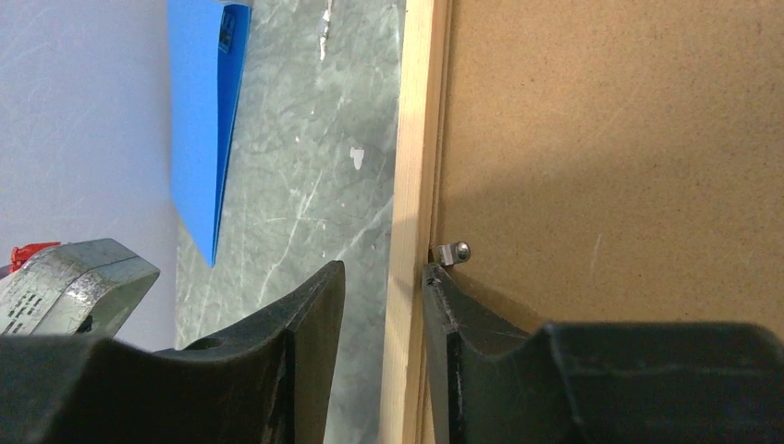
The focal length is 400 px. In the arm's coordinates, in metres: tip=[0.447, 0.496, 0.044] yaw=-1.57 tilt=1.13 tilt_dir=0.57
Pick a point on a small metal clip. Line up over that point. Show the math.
Small metal clip: pixel (453, 252)
Spot straight below the gripper: (409, 267)
Gap right in the image ≈ 0.016 m
Gap up in the image ≈ 0.006 m
Image right, in the arm's axes = (cos(yaw), sin(yaw)) = (cos(-1.57), sin(-1.57)) = (0.001, -1.000)
Image up, in the arm's axes = (-sin(yaw), cos(yaw)) = (1.000, 0.001)
Move = gap right * image right + gap up * image up = 0.016 * (0.001, -1.000) + 0.006 * (1.000, 0.001) = (0.006, -0.016) m
Goal = tip + move = (0.447, 0.496) + (0.006, -0.016) = (0.453, 0.480) m
Length of the move = sqrt(0.006^2 + (-0.016)^2) = 0.017 m
Lined up already (within 0.02 m)? 0.017 < 0.02, so yes
